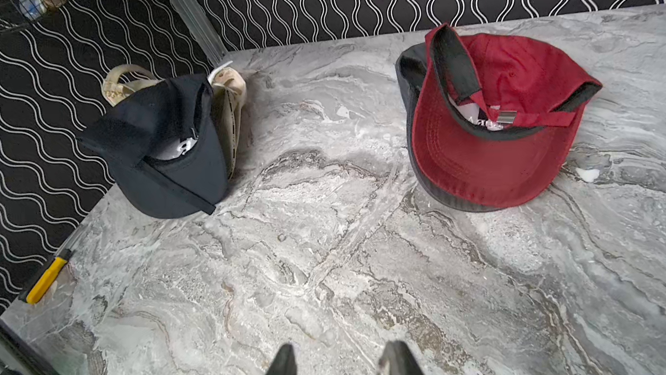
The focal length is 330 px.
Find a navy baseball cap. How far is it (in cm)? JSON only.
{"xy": [172, 158], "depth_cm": 52.8}
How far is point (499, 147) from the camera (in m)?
0.397
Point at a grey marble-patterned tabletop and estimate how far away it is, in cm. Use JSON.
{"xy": [398, 273], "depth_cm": 37.3}
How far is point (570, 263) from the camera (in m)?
0.320
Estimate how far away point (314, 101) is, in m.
0.645
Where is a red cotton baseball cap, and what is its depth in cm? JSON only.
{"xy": [491, 149], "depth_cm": 40.0}
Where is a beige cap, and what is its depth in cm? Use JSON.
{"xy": [227, 107], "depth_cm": 58.1}
